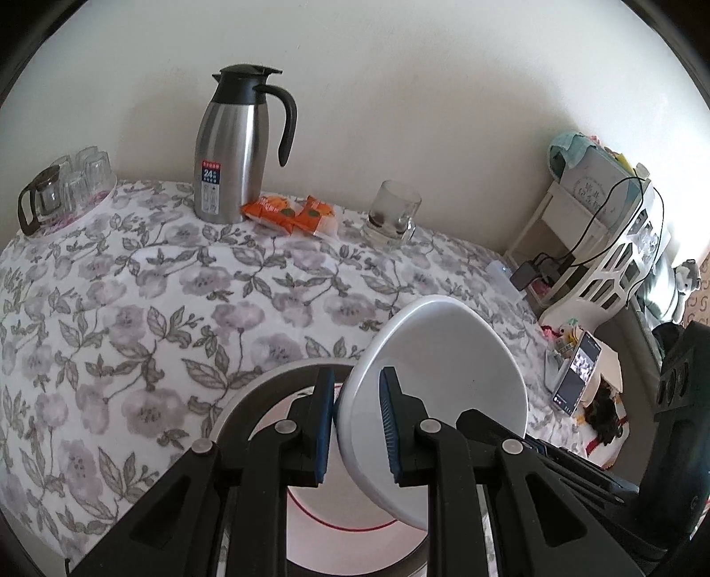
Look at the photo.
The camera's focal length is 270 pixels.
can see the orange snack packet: Yep.
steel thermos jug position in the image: <235, 147>
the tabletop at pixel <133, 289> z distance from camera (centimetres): 28.8
